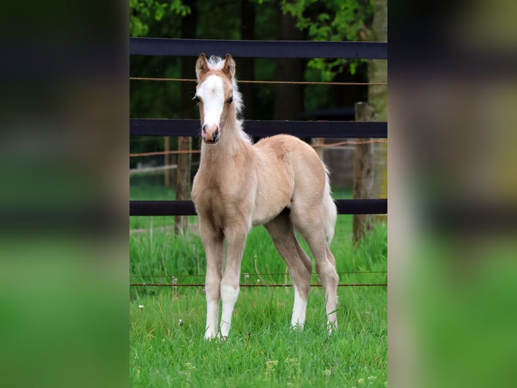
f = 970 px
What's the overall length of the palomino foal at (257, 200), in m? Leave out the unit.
1.24

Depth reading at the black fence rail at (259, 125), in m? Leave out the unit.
4.88

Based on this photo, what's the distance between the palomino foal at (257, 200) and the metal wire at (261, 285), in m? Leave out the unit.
0.67

